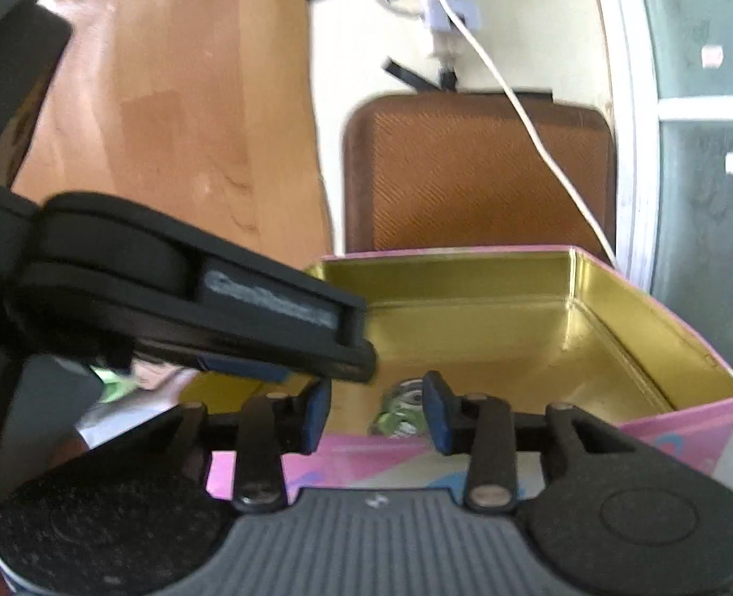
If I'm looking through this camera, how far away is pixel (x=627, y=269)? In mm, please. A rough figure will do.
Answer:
I'd estimate 443 millimetres.
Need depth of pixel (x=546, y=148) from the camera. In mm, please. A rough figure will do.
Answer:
It's 411 millimetres away.
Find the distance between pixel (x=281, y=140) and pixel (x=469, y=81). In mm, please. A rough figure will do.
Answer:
It comes to 240 millimetres.
